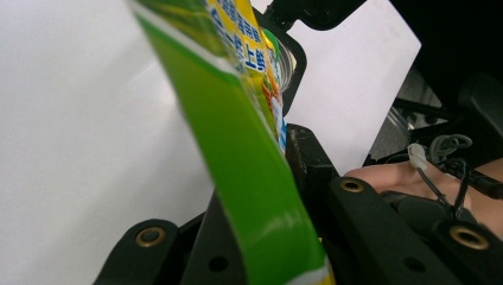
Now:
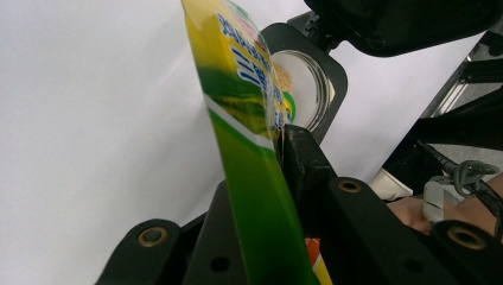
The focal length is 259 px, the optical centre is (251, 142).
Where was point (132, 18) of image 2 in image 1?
[112, 24]
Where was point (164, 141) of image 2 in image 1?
[134, 135]
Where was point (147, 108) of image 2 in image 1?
[120, 101]
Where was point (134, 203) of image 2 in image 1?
[94, 203]
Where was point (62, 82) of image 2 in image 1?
[34, 69]
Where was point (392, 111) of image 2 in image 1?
[352, 123]
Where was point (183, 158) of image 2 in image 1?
[154, 154]
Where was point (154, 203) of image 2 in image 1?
[118, 204]
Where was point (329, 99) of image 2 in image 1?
[292, 67]
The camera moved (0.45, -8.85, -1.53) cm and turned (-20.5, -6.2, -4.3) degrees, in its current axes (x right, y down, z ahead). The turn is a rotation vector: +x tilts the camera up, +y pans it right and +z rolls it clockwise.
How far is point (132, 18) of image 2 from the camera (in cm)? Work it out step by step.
Same point in image 1: (112, 24)
Lens distortion: small
With the camera's turn undone = (112, 24) rotated by (20.5, 6.2, 4.3) degrees = (128, -117)
Parallax in y = -117 - 18 = -135 px
Pixels from centre = -117 - 142 = -259 px
Depth = (focal length * move down - pixels from centre * move ahead) / parallax = (259 * (-8.85) - (-259) * (-1.53)) / (-135) = (-2292.15 - 396.27) / (-135) = -2688.42 / (-135) = 19.9 cm
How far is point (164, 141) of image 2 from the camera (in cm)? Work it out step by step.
Same point in image 1: (134, 135)
Lens distortion: small
With the camera's turn undone = (134, 135) rotated by (20.5, 6.2, 4.3) degrees = (163, 31)
Parallax in y = 31 - 141 = -110 px
Pixels from centre = 31 - 142 = -111 px
Depth = (focal length * move down - pixels from centre * move ahead) / parallax = (259 * (-8.85) - (-111) * (-1.53)) / (-110) = (-2292.15 - 169.83) / (-110) = -2461.98 / (-110) = 22.4 cm
